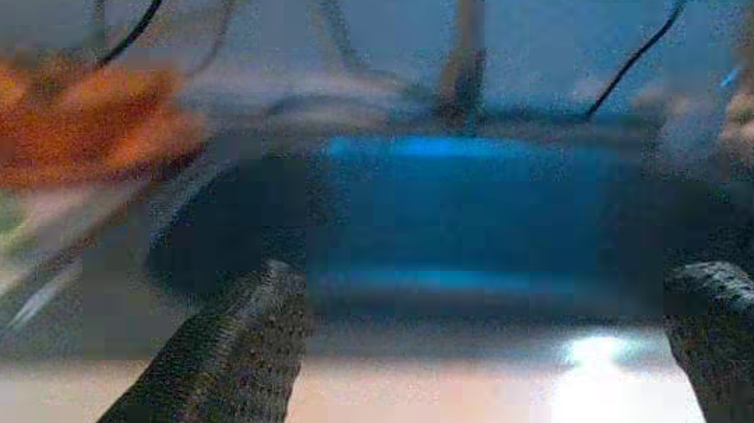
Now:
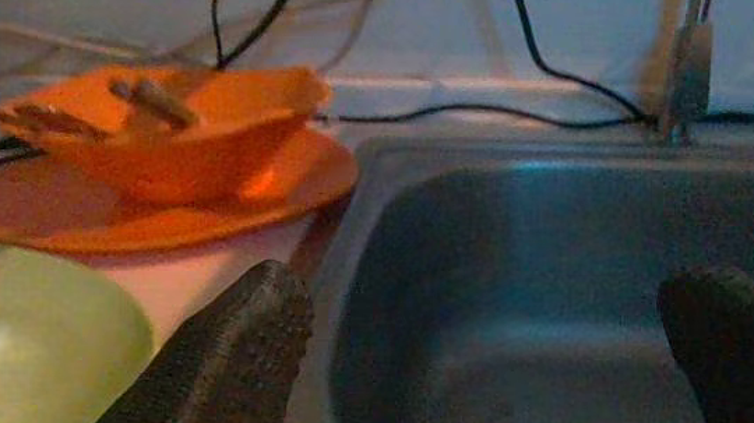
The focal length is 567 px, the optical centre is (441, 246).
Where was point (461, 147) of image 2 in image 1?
[298, 129]
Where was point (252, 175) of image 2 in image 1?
[120, 140]
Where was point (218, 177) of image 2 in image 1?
[90, 138]
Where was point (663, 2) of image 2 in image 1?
[454, 25]
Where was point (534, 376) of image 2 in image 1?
[356, 306]
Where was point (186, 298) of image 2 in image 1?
[57, 210]
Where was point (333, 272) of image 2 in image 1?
[168, 199]
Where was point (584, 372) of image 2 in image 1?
[396, 303]
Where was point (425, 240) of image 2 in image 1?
[263, 196]
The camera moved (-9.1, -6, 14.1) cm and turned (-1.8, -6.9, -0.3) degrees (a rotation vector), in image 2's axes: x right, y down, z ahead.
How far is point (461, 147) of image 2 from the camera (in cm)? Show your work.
Same point in image 1: (298, 129)
Lens distortion: small
Without the rotation = (298, 129) rotated by (1.8, 6.9, 0.3) degrees = (369, 113)
Shift in x = 369 - 461 = -92 px
Pixels from centre = 369 - 441 = -72 px
Depth = (focal length · move right - pixels from centre · move ahead) / shift = (567 · (-9.1) - (-72) · 14.1) / (-92) = (-5159.7 - (-1015.2)) / (-92) = -4144.5 / (-92) = 45.0 cm
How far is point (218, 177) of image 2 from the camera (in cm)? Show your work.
Same point in image 1: (90, 138)
Lens distortion: small
Without the rotation = (90, 138) rotated by (1.8, 6.9, 0.3) degrees = (177, 125)
Shift in y = 125 - 177 = -52 px
Pixels from centre = 125 - 246 = -121 px
Depth = (focal length · move down - pixels from centre · move ahead) / shift = (567 · (-6) - (-121) · 14.1) / (-52) = (-3402 - (-1706.1)) / (-52) = -1695.9 / (-52) = 32.6 cm
